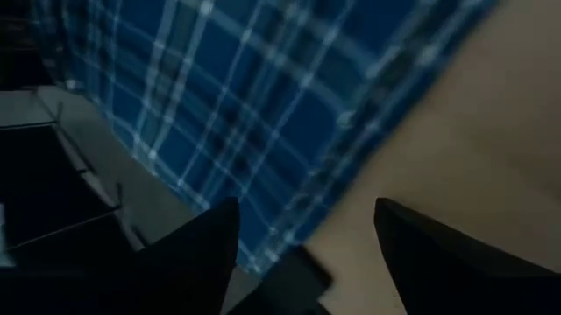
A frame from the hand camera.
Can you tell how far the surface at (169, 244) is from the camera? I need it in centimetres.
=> 6.7 cm
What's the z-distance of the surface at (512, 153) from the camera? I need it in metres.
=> 0.085 m
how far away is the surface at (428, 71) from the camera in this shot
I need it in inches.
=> 3.6 in
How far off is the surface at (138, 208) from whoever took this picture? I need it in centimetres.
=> 200.0 cm
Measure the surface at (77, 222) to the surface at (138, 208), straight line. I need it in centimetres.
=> 41.5 cm
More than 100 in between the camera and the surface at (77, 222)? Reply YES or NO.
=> NO
